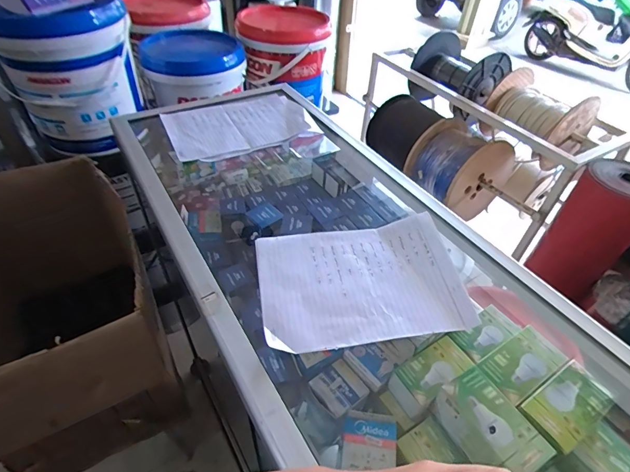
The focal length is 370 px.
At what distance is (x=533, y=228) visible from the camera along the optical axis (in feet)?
4.429

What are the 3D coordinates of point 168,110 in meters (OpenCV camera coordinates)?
(-0.319, -0.274, 0.815)

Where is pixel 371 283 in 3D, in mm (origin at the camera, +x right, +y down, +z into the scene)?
(73, 61, 479)

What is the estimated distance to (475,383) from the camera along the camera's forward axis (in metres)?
0.454

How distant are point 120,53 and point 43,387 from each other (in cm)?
75.1

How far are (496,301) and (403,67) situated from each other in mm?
1343

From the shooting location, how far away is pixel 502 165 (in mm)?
1458

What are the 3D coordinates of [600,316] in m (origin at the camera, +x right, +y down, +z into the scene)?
(0.905, 0.257, 1.177)

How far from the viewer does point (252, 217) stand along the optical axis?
67.3 centimetres

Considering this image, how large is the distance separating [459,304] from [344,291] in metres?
0.139

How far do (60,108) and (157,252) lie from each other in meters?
0.552

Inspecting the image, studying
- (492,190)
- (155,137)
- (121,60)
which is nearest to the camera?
(121,60)

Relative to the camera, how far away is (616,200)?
1138 mm

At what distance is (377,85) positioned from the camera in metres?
1.910

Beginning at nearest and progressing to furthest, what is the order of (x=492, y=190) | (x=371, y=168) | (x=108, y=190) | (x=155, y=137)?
(x=371, y=168) < (x=108, y=190) < (x=155, y=137) < (x=492, y=190)

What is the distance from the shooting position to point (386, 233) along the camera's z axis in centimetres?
54.3

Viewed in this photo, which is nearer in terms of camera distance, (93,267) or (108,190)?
(108,190)

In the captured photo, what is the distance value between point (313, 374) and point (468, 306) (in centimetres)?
23.3

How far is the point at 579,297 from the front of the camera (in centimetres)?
128.8

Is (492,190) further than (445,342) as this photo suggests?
Yes

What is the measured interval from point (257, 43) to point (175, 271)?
89.4 cm

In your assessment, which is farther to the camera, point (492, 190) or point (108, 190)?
point (492, 190)

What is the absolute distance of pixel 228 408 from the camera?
149.5 centimetres
